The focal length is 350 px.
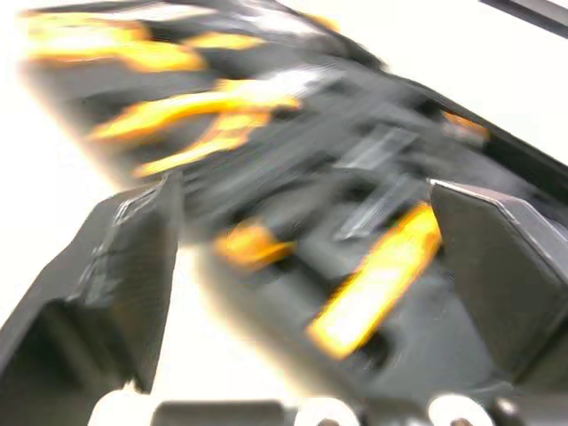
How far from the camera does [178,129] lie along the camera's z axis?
0.645ft

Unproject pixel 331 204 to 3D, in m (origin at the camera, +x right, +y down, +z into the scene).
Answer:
(0.025, -0.004, 0.192)

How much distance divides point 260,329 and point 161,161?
0.319 ft

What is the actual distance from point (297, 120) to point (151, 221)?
0.554 ft

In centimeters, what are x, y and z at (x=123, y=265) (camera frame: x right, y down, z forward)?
(-2.8, 1.0, 6.1)

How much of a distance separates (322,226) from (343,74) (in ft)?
0.49

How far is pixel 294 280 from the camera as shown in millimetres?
165

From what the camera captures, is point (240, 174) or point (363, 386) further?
point (240, 174)

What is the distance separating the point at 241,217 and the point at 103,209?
106mm

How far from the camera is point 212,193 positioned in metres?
0.17

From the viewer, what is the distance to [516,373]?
0.215 ft

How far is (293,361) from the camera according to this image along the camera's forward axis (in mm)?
150

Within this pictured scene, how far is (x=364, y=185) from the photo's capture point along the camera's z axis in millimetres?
199

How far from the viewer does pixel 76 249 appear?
0.06m

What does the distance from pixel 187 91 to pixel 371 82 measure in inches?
5.78

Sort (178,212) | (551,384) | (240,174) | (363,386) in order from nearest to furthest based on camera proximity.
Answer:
(551,384)
(178,212)
(363,386)
(240,174)

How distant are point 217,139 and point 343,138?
8.1cm

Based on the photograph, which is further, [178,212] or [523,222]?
[178,212]

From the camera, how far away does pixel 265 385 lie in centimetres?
14.4

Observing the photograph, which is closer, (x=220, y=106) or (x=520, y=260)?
(x=520, y=260)

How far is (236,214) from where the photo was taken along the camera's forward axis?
17.4 centimetres

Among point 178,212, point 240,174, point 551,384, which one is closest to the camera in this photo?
point 551,384

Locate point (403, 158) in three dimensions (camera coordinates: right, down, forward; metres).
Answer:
(0.077, -0.035, 0.228)
